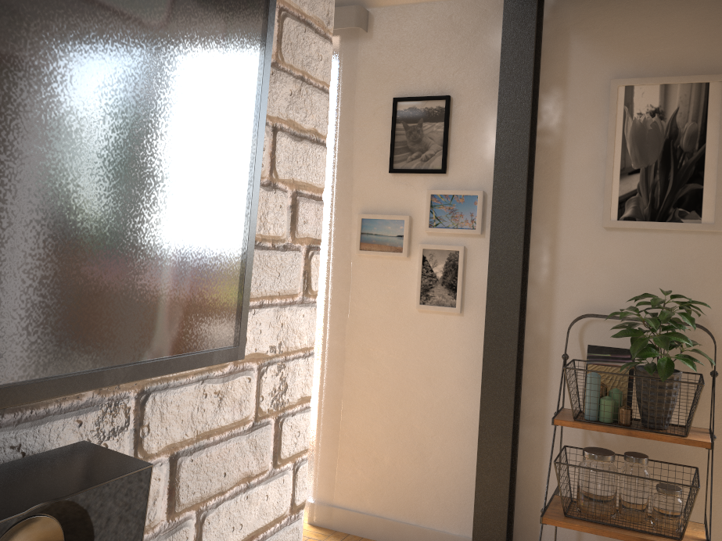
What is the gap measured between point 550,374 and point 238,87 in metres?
2.40

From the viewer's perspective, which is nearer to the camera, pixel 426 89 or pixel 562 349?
pixel 562 349

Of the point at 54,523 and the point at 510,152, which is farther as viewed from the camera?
the point at 510,152

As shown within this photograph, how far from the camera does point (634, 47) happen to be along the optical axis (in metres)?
2.64

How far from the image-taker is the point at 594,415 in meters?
2.40

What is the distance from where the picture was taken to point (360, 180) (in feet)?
10.3

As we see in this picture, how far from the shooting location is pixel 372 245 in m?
3.09

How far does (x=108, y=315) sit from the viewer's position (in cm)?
51

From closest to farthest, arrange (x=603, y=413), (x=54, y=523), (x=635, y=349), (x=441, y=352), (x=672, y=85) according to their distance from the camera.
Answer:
(x=54, y=523) < (x=635, y=349) < (x=603, y=413) < (x=672, y=85) < (x=441, y=352)

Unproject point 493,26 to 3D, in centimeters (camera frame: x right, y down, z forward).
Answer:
(55, -102, 287)

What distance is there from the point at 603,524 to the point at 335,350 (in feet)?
4.34

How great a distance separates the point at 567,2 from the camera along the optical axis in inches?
108

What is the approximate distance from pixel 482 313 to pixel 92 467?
2.49 m

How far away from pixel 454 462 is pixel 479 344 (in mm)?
513

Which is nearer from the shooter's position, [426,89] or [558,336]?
[558,336]

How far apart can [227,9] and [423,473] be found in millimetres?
2677

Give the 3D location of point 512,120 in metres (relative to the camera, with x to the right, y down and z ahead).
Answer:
(0.59, -0.58, 2.67)

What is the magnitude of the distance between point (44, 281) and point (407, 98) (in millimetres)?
2698

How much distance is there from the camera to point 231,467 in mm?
790

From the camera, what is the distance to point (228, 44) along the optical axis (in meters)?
0.60

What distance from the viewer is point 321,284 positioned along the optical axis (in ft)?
10.4

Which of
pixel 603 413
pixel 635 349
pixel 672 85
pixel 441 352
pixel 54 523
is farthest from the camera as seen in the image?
pixel 441 352

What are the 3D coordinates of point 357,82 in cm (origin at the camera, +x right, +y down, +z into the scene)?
(-1, -86, 314)
